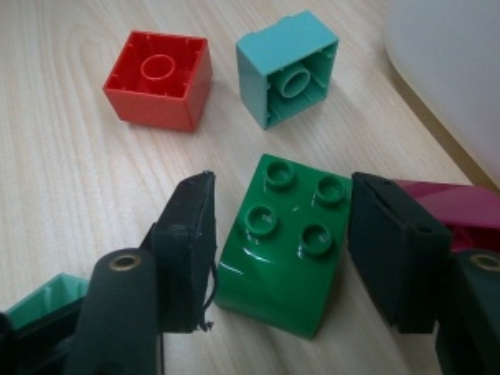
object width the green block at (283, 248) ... 3.2 centimeters
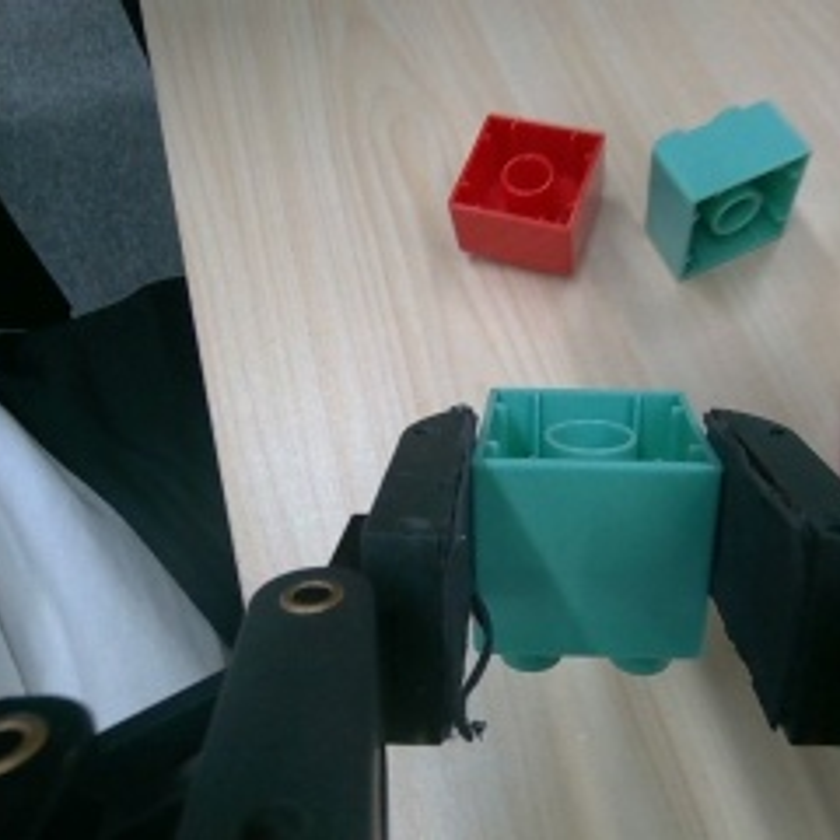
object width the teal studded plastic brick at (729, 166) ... 3.8 centimeters
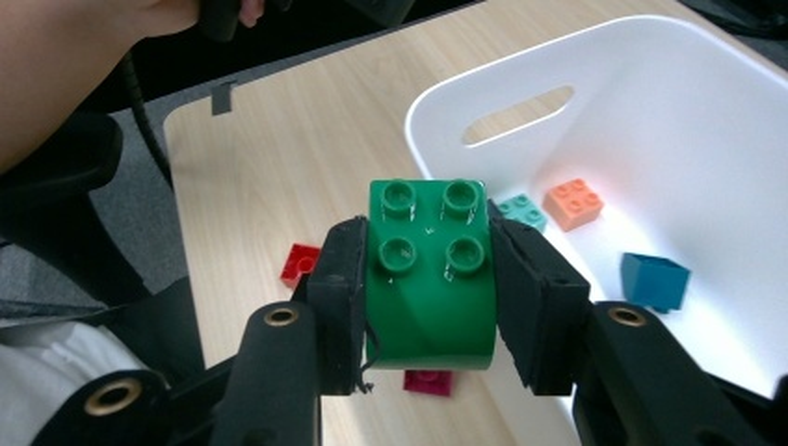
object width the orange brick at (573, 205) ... 3.6 centimeters
